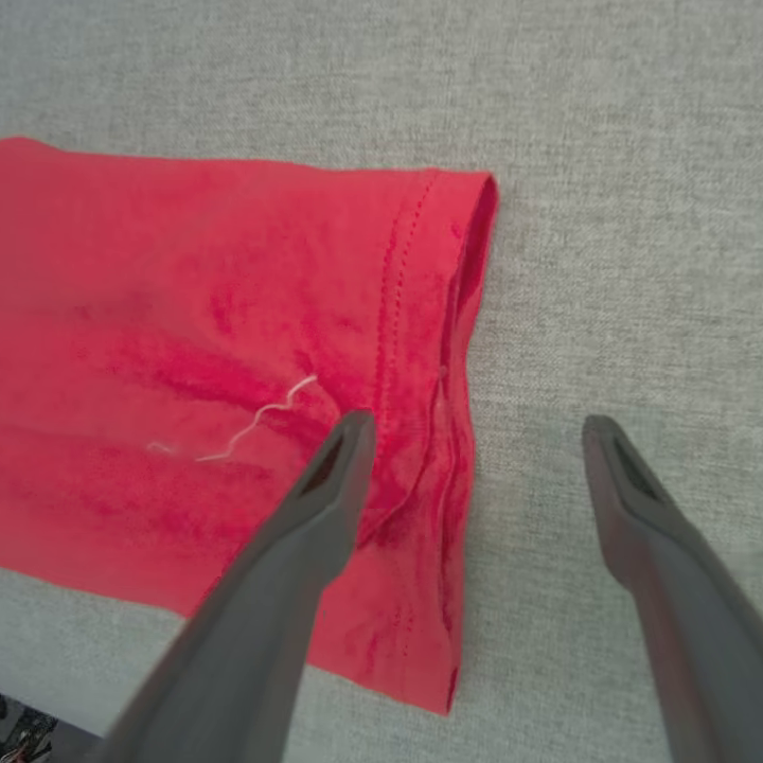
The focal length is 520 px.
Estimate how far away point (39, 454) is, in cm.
17.2
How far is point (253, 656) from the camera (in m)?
0.061
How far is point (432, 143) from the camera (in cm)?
14.0
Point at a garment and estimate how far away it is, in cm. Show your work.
Pixel: (65, 311)
Edges: (104, 595), (140, 157)
Span in pixels = √((140 − 104)² + (595 − 157)²) = 439 px
Real span ≈ 14.1 cm
Depth = focal length × real span ÷ span in pixels = 520 × 14.1 ÷ 439 = 16.7 cm
